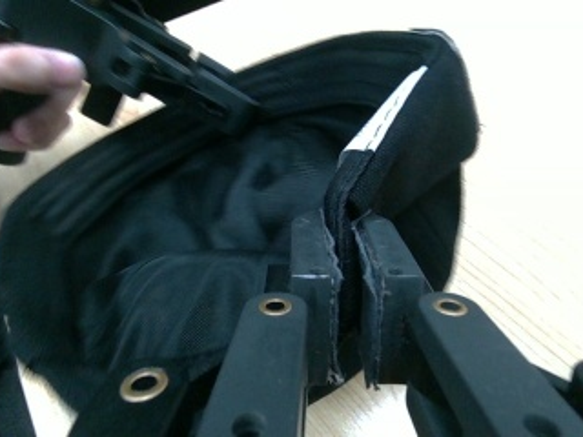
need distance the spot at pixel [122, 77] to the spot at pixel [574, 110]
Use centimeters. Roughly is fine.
Approximately 28cm.

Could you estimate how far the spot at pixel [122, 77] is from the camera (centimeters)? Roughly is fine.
The spot at pixel [122, 77] sits about 18cm away.

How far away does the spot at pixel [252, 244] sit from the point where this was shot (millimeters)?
About 196mm from the camera.

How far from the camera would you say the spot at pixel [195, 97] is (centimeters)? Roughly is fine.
I'd estimate 20cm.

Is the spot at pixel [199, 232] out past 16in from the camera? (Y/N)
N

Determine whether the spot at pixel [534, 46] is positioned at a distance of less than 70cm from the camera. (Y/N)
Y

